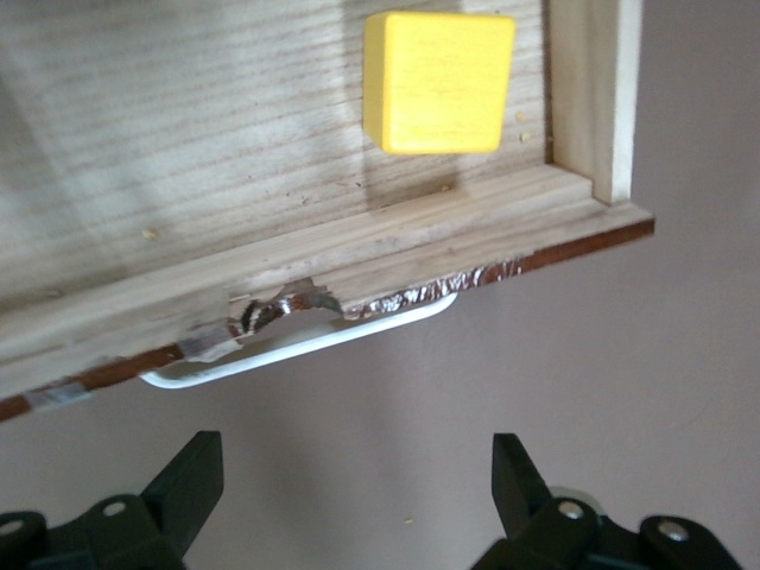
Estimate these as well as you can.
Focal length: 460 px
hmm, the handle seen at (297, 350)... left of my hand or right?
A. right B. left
B
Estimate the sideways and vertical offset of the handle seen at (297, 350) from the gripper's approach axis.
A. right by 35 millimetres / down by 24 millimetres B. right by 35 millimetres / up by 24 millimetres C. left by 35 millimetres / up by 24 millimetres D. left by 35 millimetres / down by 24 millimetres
C
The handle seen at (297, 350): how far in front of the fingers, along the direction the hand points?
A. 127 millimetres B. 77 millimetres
B
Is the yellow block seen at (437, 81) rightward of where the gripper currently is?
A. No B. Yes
B
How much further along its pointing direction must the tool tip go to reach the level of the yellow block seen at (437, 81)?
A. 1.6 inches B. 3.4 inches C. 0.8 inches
C
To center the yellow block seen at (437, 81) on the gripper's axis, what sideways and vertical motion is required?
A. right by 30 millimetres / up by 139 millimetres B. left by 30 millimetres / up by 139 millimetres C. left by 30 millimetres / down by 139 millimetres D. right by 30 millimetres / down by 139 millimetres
A
